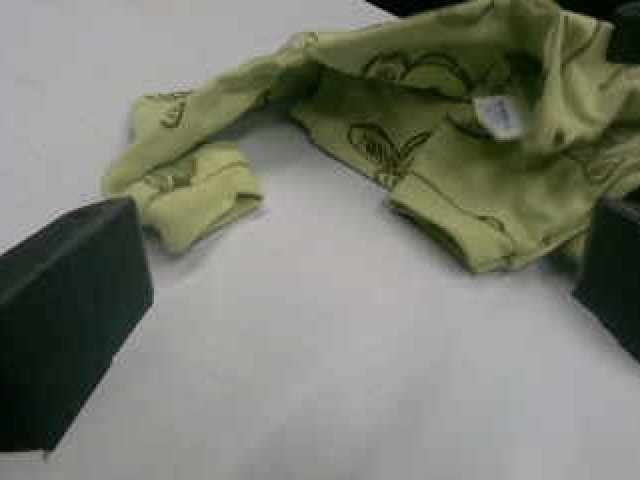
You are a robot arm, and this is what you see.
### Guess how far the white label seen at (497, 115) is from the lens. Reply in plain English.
Judging by eye, the white label seen at (497, 115) is 0.212 metres from the camera.

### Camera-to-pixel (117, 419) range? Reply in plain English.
In camera coordinates, pixel (117, 419) has a depth of 0.131 metres.

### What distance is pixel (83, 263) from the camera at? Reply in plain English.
Pixel (83, 263) sits 0.070 metres from the camera.

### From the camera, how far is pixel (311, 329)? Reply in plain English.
The camera's distance to pixel (311, 329) comes out to 0.169 metres.

